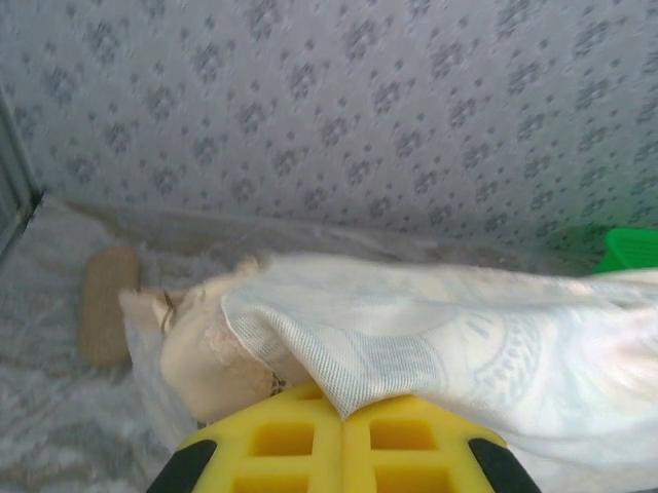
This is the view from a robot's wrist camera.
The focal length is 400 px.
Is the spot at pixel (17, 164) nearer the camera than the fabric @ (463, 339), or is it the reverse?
The fabric @ (463, 339), it seems.
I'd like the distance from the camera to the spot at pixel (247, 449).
Estimated at 6.2 centimeters.
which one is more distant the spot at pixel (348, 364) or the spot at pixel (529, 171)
Looks like the spot at pixel (529, 171).
